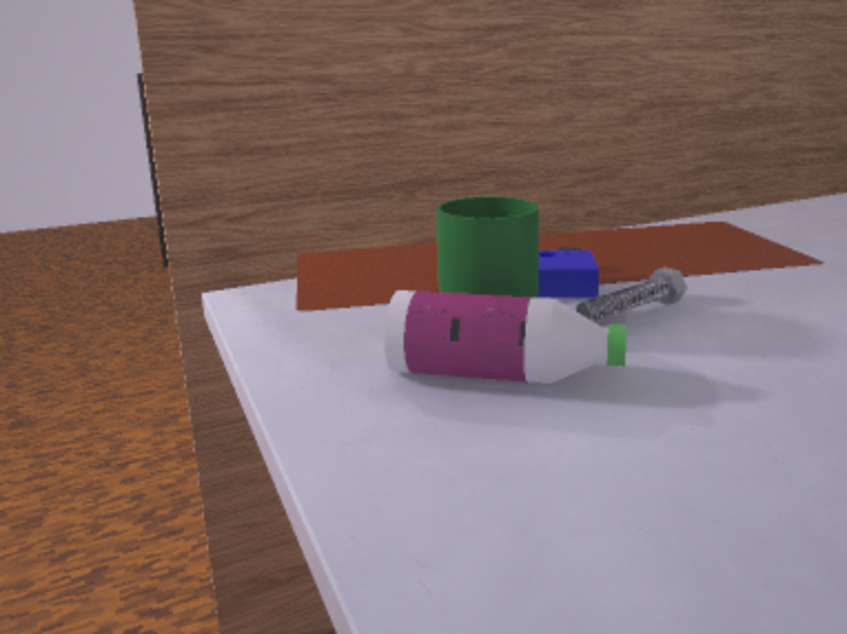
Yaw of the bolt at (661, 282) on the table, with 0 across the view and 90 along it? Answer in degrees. Around 34 degrees
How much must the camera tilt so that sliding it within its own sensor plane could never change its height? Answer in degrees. Around 69 degrees
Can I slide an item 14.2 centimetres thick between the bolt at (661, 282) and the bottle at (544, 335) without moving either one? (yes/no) No
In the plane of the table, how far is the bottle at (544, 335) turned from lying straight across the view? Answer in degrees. Around 15 degrees
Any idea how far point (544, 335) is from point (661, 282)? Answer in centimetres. Around 22.6 centimetres
